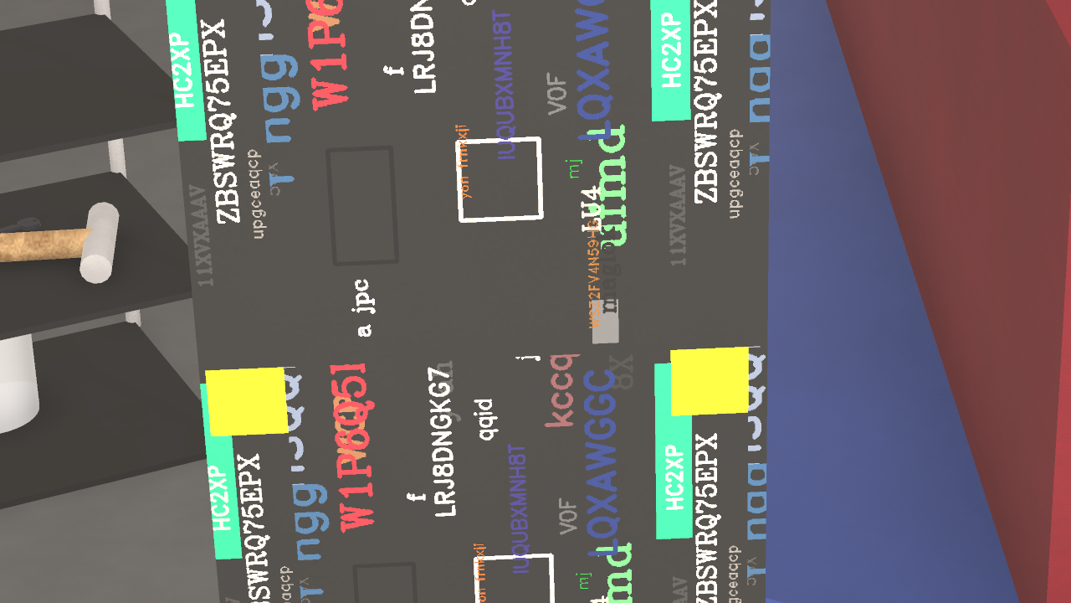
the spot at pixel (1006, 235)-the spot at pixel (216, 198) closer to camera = The spot at pixel (216, 198)
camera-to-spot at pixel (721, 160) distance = 43.3 centimeters
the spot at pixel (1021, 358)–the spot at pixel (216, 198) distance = 17.4 centimeters
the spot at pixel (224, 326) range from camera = 44.2 centimeters
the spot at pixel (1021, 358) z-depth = 53.1 centimeters
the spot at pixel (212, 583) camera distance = 223.3 centimeters
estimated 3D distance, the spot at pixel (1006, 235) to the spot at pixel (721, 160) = 12.6 centimeters
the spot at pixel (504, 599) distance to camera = 46.6 centimeters
